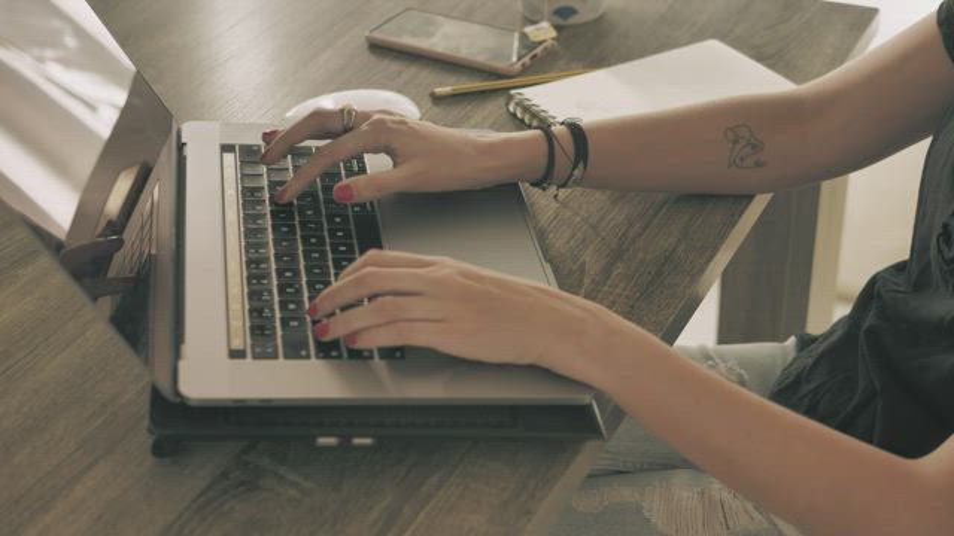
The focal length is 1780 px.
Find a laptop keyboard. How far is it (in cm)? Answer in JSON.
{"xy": [288, 253], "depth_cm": 118.5}
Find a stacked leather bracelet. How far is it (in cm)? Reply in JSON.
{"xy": [576, 155], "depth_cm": 131.1}
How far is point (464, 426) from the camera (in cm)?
108.5
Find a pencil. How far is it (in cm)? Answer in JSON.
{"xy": [504, 84], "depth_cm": 144.5}
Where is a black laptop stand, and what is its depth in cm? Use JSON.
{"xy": [364, 425], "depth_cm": 107.9}
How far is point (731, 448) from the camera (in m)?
1.110
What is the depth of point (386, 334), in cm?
109.5
